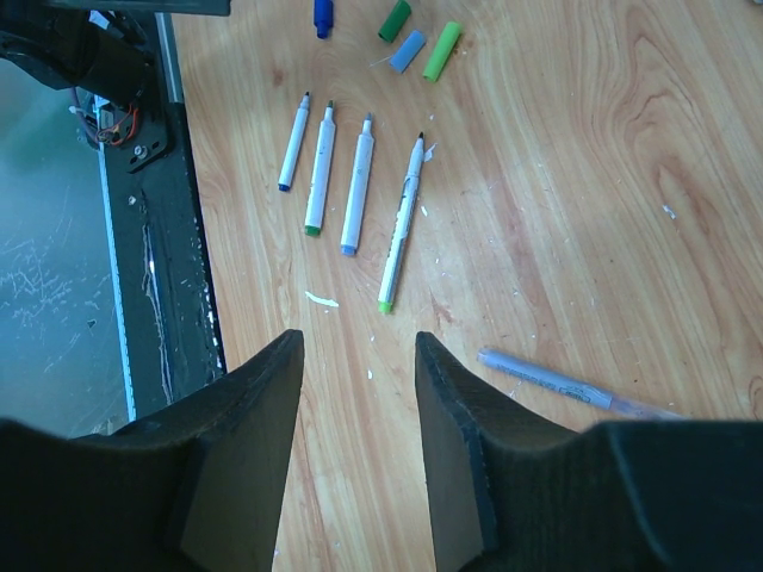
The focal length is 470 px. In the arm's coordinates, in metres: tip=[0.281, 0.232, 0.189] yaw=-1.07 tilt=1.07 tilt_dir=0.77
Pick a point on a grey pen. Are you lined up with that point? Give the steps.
Grey pen: pixel (557, 381)
Where the gripper would land, going straight down: (480, 347)
Offset right in the image ≈ 0.046 m
Offset up in the image ≈ -0.020 m
Image right, in the arm's axes = (cos(yaw), sin(yaw)) = (cos(-1.07), sin(-1.07)) = (0.480, -0.877)
Image up, in the arm's axes = (-sin(yaw), cos(yaw)) = (0.877, 0.480)
Move = offset right * image right + offset up * image up = 0.046 * (0.480, -0.877) + (-0.020) * (0.877, 0.480) = (0.005, -0.050) m
New position = tip + move = (0.281, 0.232) + (0.005, -0.050) = (0.286, 0.182) m
Distance to move = sqrt(0.005^2 + (-0.050)^2) = 0.050 m
Lined up (within 0.02 m)? 0.050 >= 0.02, so no
